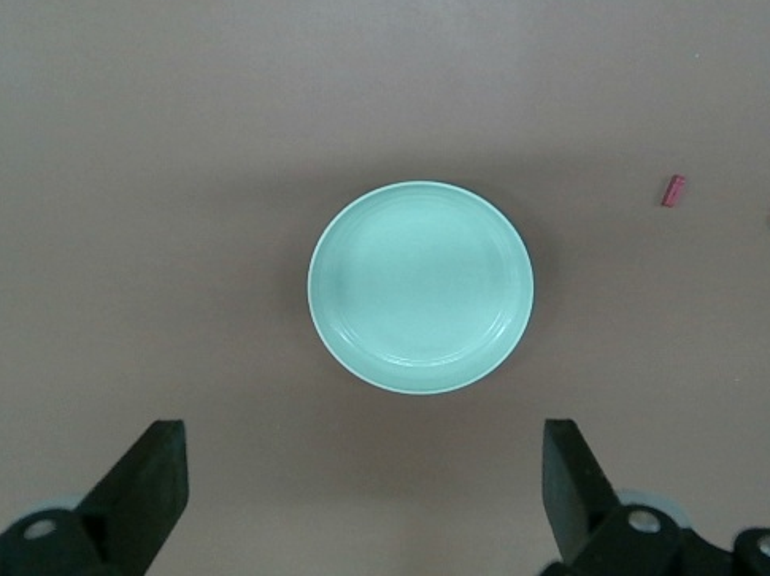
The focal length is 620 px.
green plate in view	yes
